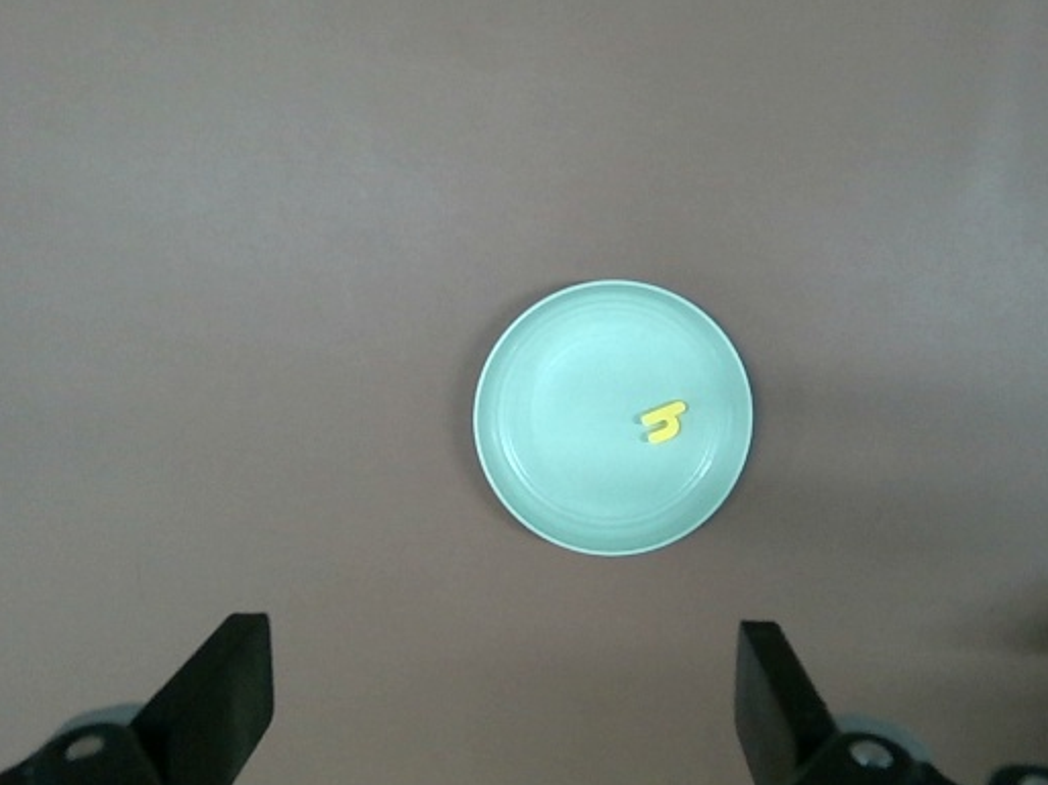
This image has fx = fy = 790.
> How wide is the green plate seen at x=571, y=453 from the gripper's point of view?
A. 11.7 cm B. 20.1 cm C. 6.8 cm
B.
